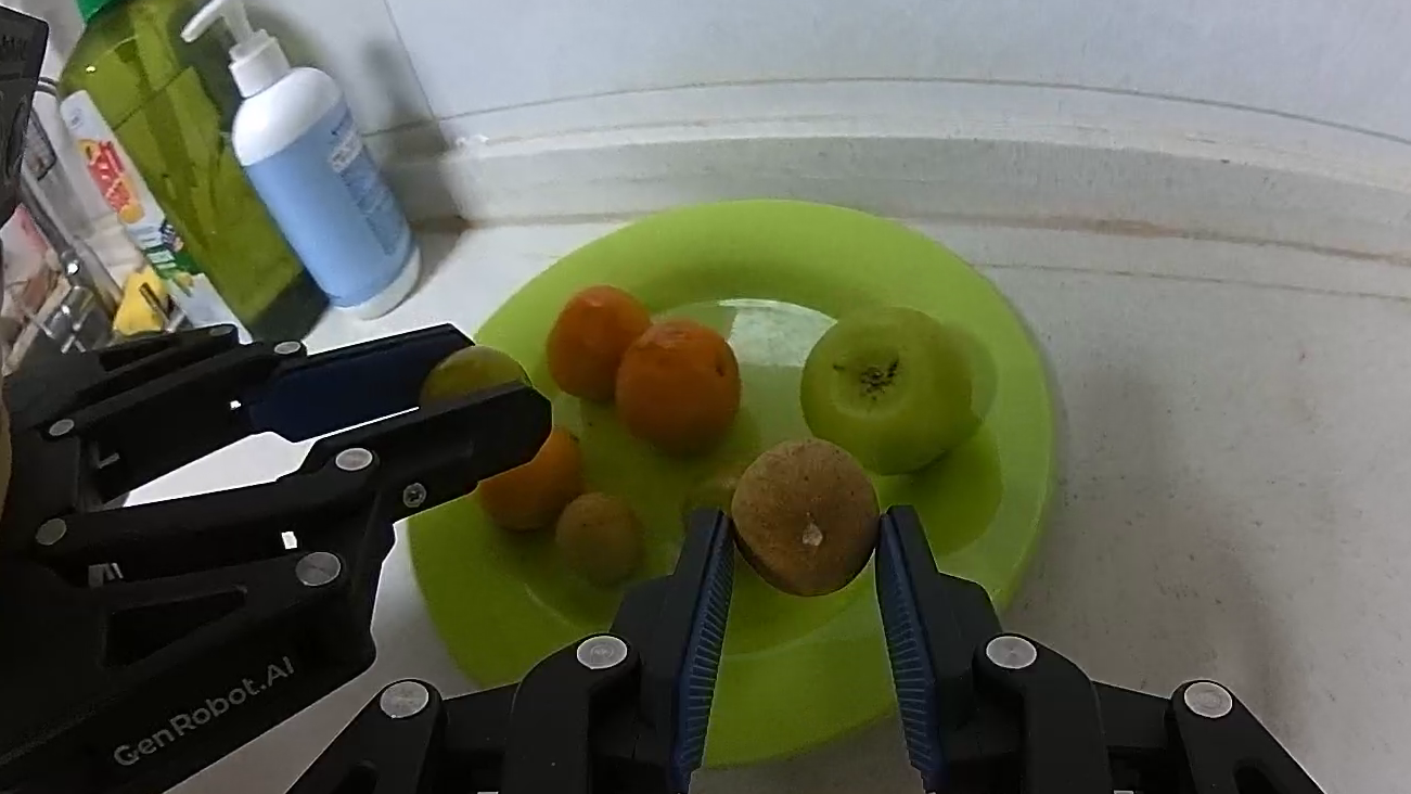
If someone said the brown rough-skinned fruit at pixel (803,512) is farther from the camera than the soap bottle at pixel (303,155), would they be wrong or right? Wrong.
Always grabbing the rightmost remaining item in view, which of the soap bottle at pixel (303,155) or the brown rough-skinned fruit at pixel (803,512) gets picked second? The soap bottle.
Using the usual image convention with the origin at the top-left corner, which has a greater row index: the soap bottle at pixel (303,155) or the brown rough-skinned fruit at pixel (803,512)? The brown rough-skinned fruit.
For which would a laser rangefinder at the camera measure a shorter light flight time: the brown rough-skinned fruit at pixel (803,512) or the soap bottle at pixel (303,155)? The brown rough-skinned fruit.
